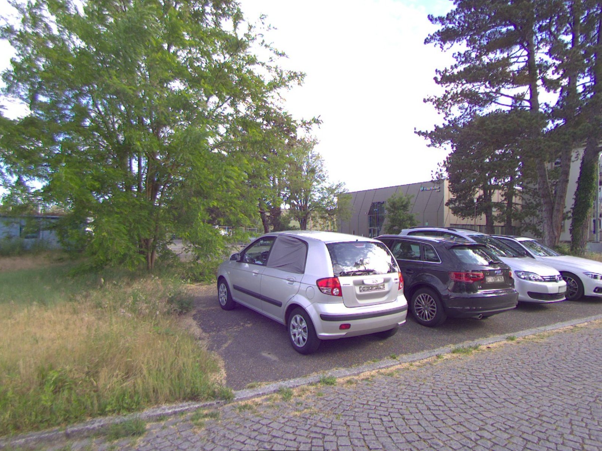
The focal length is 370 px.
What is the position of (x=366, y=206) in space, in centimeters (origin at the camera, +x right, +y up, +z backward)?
(1308, 362, -7533)

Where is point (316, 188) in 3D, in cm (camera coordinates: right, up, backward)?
(201, 464, -4810)

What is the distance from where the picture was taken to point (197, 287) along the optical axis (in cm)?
846

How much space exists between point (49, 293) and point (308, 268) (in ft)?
17.1

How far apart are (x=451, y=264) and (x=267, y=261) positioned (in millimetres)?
2948

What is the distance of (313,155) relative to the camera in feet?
150

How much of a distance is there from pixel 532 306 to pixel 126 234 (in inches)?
332

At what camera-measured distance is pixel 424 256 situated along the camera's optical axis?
6.43 meters

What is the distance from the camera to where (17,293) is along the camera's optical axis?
6.56 meters

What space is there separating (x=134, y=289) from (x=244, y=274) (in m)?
2.09

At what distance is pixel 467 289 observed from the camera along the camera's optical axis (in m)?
5.90

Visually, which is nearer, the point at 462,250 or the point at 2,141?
the point at 462,250

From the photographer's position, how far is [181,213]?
29.0 ft

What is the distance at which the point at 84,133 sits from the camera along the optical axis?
8900 mm

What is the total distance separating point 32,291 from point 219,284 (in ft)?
11.8

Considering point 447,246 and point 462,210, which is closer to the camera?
point 447,246

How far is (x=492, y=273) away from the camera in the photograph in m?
6.03

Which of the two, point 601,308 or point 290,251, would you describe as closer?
point 290,251

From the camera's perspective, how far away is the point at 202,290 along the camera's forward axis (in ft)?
27.0

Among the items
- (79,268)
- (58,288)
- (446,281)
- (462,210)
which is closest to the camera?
(446,281)

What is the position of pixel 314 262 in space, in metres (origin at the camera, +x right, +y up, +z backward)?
(0.17, -0.45, -4.64)

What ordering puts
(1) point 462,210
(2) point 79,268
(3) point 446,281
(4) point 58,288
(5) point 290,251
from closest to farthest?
(5) point 290,251 < (3) point 446,281 < (4) point 58,288 < (2) point 79,268 < (1) point 462,210

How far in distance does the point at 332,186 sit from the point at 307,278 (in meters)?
42.7
